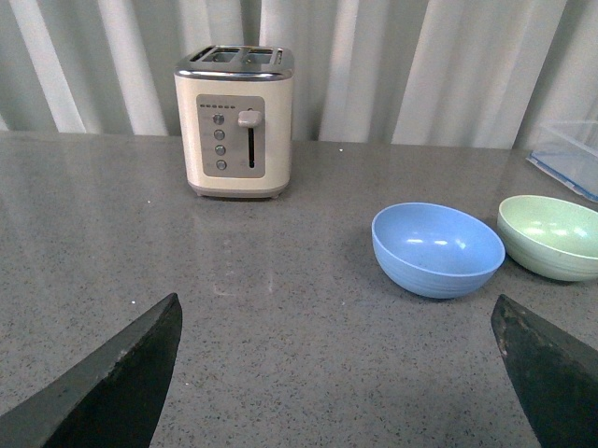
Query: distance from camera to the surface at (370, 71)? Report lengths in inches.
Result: 27.6 inches.
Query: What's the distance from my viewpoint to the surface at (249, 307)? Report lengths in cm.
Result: 36.5 centimetres.
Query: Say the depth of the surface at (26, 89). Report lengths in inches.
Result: 28.9 inches.
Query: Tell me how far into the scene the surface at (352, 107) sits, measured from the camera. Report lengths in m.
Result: 0.742 metres.
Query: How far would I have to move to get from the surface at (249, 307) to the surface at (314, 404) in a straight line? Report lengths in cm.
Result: 11.8 centimetres.
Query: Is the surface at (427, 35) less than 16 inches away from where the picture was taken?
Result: No.
